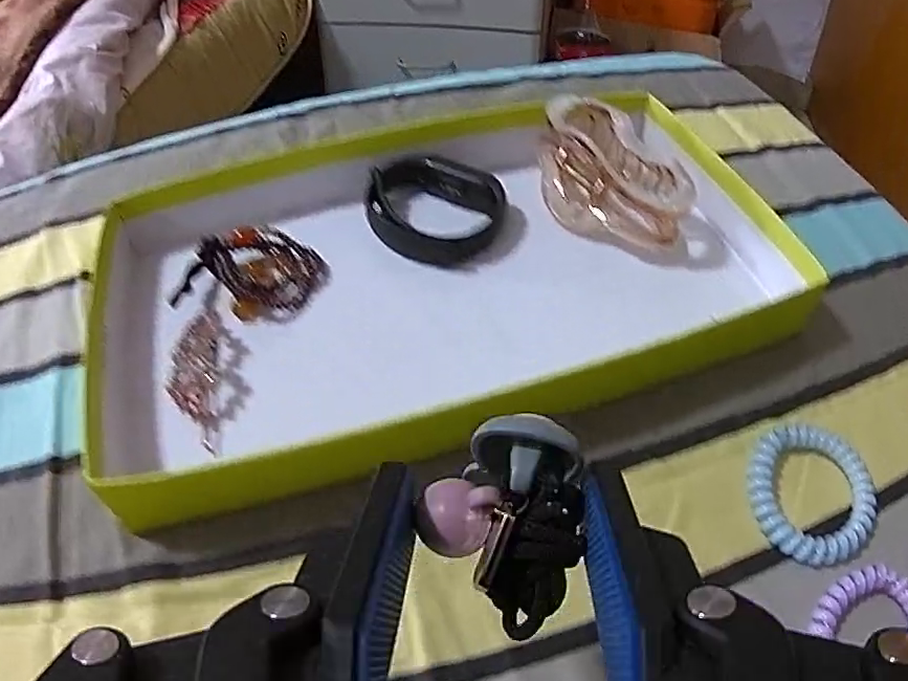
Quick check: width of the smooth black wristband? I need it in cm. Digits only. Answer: 6.2
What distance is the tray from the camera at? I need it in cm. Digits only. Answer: 24.1
